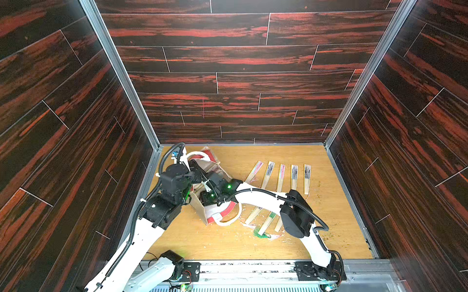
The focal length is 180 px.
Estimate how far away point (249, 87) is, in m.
0.917
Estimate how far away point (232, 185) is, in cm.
65.7
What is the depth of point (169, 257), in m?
0.652
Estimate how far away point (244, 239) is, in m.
0.836
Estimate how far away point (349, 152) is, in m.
1.016
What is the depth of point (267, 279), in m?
0.732
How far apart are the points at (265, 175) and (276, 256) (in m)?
0.425
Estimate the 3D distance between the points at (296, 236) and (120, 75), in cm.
102.9
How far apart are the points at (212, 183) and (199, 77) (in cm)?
54.5
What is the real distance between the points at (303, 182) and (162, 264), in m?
0.793
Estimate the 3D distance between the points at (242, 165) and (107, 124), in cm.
71.3
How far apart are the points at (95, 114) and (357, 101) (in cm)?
125.7
